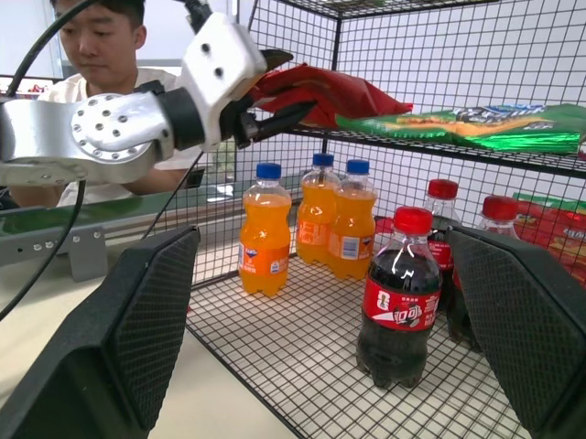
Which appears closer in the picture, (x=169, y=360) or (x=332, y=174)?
(x=169, y=360)

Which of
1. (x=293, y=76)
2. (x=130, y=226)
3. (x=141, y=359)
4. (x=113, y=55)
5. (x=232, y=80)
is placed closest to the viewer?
(x=141, y=359)

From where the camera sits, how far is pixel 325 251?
541 mm

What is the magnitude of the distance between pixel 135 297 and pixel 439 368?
0.355m

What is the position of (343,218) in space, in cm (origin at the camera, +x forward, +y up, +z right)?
(50.1, 0.2, 7.7)

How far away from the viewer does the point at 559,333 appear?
0.199 ft

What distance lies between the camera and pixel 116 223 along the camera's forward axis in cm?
48.2

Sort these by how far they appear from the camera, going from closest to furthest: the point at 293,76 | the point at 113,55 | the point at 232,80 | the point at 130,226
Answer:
the point at 232,80 < the point at 293,76 < the point at 130,226 < the point at 113,55

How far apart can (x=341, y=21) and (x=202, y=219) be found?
386mm

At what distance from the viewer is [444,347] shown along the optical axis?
375 mm

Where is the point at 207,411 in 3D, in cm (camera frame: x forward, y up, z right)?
(28.6, -15.4, -6.4)

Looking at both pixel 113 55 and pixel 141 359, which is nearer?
pixel 141 359

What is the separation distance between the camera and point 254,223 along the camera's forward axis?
17.12 inches

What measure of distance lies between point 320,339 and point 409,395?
10.3cm

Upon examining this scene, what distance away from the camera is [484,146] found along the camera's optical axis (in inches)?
9.51

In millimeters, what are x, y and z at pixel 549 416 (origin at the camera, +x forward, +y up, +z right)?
(64, -35, 47)

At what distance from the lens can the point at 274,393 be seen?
1.008 feet

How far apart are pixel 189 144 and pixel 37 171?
0.098m

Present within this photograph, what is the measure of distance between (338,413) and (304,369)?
5.7 cm

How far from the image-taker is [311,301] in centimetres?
45.3

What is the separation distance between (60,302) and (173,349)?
0.429 m

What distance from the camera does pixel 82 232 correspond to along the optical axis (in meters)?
0.451

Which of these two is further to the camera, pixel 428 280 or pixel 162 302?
pixel 428 280
